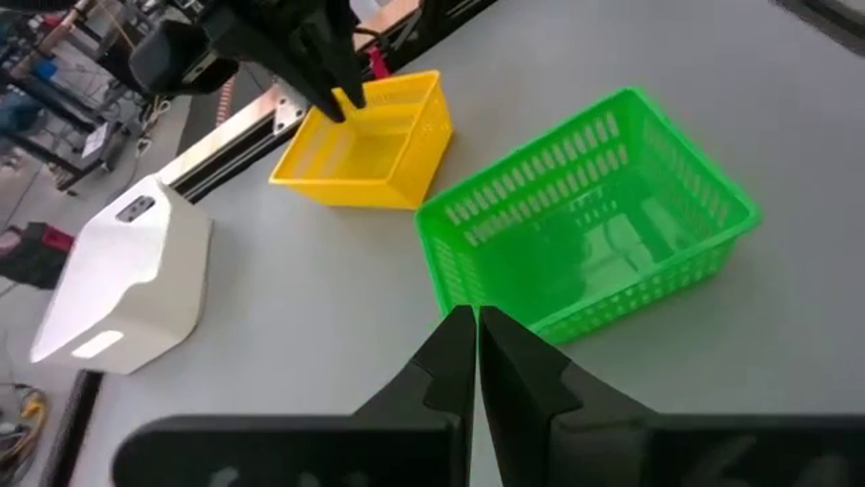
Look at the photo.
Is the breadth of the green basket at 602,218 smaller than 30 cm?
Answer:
Yes.
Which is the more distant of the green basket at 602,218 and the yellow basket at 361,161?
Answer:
The yellow basket.
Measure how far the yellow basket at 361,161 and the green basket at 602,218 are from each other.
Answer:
Around 10.1 in.
